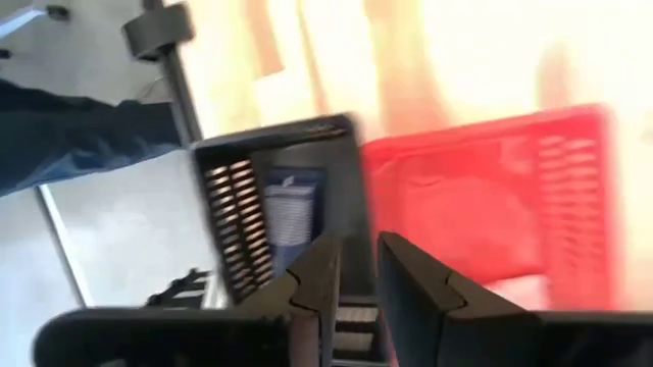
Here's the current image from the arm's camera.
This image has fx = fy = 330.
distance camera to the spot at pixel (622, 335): 3.5 centimeters
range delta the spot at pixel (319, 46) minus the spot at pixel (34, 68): -109.4 centimeters
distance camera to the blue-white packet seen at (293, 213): 23.6 centimeters
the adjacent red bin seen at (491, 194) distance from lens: 21.4 centimeters
